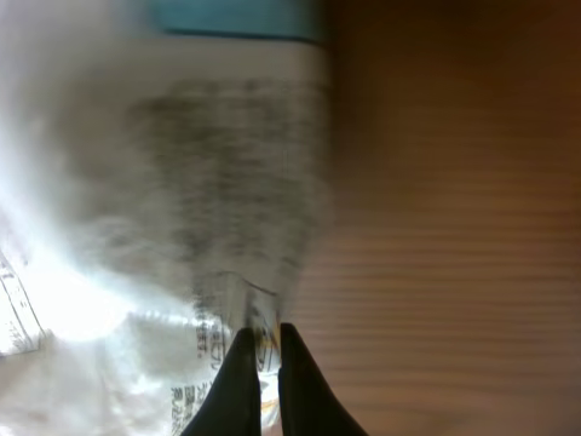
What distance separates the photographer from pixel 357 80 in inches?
4.29

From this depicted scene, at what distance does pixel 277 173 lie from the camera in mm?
117

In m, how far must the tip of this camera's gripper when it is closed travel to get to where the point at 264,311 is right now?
0.042

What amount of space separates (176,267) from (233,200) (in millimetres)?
30

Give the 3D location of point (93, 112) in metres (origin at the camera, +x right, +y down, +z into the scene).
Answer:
(-0.054, -0.029, 0.102)

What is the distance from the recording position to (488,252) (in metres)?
0.140

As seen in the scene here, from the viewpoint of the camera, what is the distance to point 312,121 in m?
0.112

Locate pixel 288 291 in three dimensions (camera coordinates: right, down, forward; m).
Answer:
(-0.001, 0.025, 0.135)

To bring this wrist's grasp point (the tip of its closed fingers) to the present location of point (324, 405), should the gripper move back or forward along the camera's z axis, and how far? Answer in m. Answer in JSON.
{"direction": "back", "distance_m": 0.035}

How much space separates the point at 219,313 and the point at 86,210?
0.179ft

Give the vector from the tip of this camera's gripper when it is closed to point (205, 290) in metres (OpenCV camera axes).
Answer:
(-0.020, -0.010, 0.035)

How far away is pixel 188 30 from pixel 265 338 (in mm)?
78

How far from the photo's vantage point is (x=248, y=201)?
11.9cm

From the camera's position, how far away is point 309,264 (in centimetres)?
13.1

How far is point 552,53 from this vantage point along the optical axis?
0.376ft

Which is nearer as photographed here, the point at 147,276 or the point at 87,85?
the point at 87,85

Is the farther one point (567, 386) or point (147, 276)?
point (567, 386)

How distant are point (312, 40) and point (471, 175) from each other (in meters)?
0.064

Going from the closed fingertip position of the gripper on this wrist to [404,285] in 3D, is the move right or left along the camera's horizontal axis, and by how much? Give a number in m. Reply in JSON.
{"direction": "right", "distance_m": 0.048}

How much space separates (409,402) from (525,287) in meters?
0.065

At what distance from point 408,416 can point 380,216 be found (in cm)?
9.8

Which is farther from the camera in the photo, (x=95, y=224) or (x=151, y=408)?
(x=151, y=408)

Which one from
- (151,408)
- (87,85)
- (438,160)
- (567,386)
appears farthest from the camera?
(567,386)

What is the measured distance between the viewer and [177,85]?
0.336 feet

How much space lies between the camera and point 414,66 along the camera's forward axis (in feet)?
0.360

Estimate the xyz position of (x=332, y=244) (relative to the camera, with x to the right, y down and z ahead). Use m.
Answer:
(0.013, 0.008, 0.129)

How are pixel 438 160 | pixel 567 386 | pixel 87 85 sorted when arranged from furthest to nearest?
1. pixel 567 386
2. pixel 438 160
3. pixel 87 85
